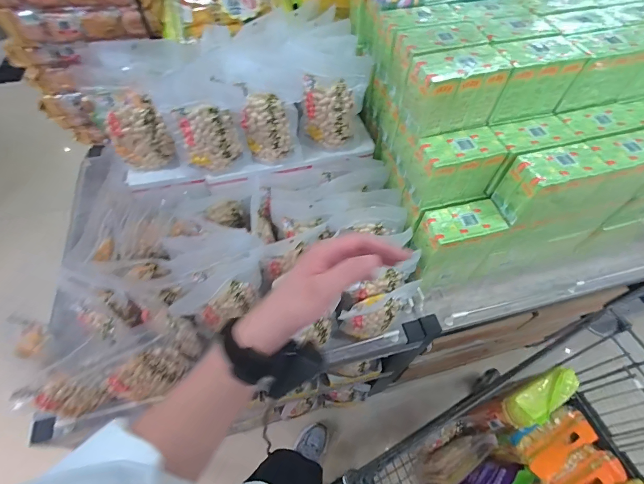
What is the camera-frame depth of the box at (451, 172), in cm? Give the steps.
Edges: (407, 175), (507, 155)
Real size across the view ≈ 20.0 cm
Apparent size = √((507 - 407)² + (175 - 155)²) = 102 px
Focal length ≈ 340 px
Distance = focal length · real size / apparent size = 340 · 20.0 / 102 = 66.7 cm
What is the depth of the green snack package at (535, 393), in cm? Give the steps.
Edges: (507, 421), (578, 378)
Real size across the view ≈ 19.8 cm
Apparent size = √((578 - 507)² + (421 - 378)²) = 83 px
Distance = focal length · real size / apparent size = 340 · 19.8 / 83 = 81.1 cm
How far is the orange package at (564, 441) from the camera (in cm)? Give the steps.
Edges: (528, 466), (585, 418)
Real size across the view ≈ 17.7 cm
Apparent size = √((585 - 528)² + (466 - 418)²) = 75 px
Distance = focal length · real size / apparent size = 340 · 17.7 / 75 = 80.2 cm
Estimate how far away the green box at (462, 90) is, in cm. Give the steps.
Edges: (403, 89), (503, 89)
Real size across the view ≈ 18.1 cm
Apparent size = 503 - 403 = 100 px
Distance = focal length · real size / apparent size = 340 · 18.1 / 100 = 61.5 cm
